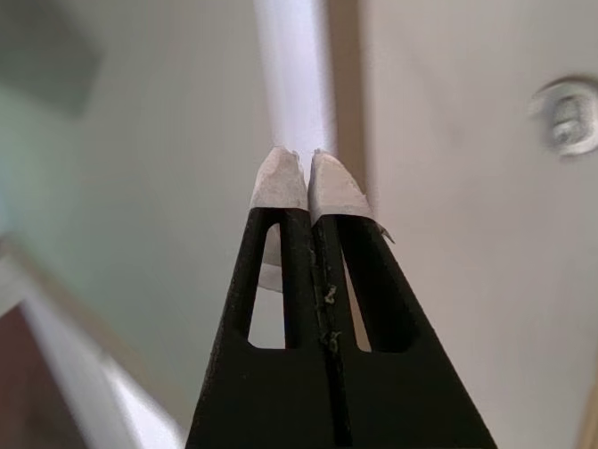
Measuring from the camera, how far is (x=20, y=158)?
581mm

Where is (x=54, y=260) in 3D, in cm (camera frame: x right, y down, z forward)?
(-27.8, 4.0, 65.0)

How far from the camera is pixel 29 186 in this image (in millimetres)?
603

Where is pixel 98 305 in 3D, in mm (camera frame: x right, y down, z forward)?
(-217, 87, 622)

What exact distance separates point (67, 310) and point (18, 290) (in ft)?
0.572

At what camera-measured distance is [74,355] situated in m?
0.886

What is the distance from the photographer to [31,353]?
2.691ft

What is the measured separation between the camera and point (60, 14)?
1.365 feet

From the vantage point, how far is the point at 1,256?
0.719 m

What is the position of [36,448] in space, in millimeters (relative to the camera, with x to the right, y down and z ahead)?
(-401, 341, 878)

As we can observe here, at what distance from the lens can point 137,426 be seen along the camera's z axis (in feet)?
3.263

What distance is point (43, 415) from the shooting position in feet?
2.852

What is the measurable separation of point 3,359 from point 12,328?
0.149ft

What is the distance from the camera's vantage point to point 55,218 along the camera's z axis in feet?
1.962

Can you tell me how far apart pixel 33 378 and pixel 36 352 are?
0.041 meters
